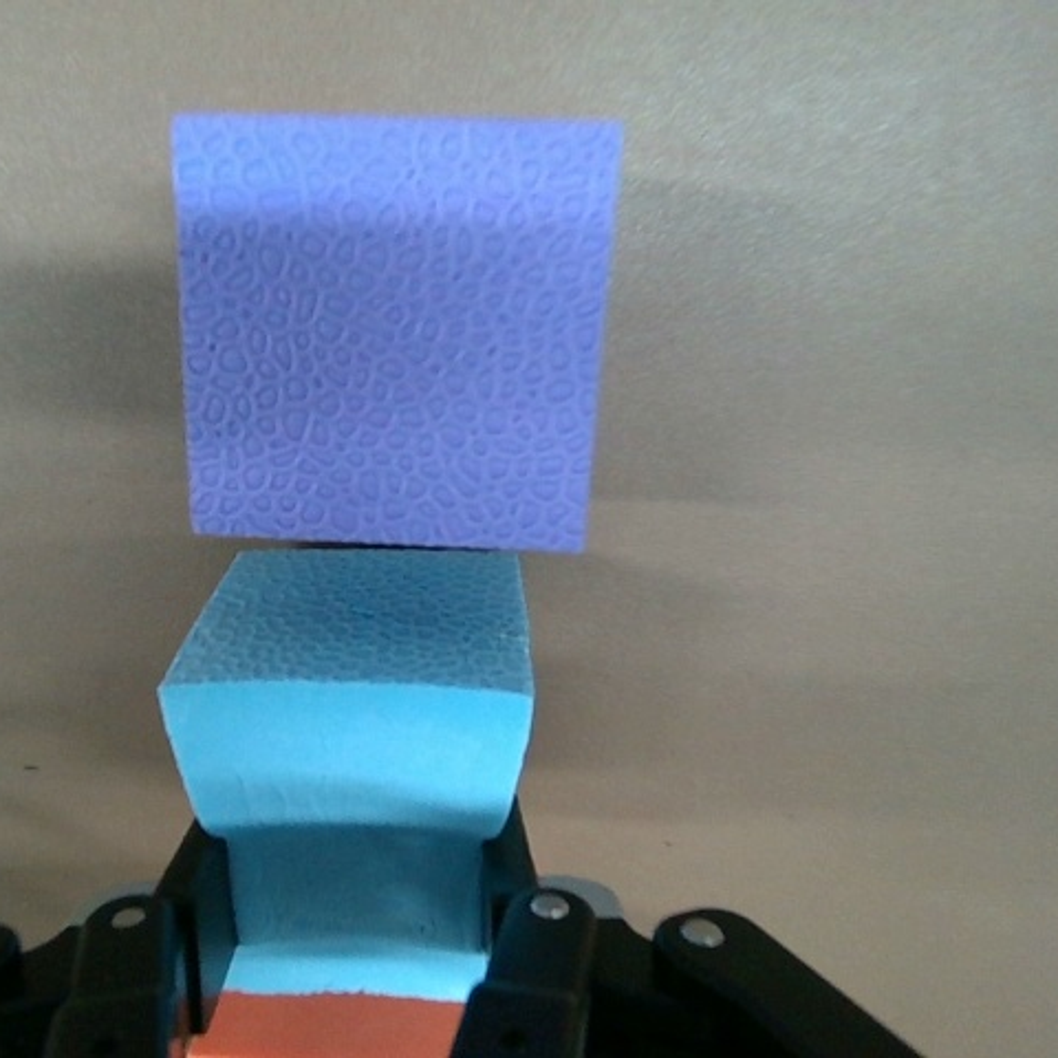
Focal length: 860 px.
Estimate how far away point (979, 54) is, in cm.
15.5
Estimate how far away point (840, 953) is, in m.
0.223
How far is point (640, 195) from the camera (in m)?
0.167
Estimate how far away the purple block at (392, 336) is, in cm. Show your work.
Real size: about 5.7 cm
Opposite edges: (388, 542), (397, 119)
Apparent size = sqrt((397 - 388)^2 + (542 - 119)^2) = 423 px
Depth = focal length * real size / apparent size = 860 * 5.7 / 423 = 11.6 cm
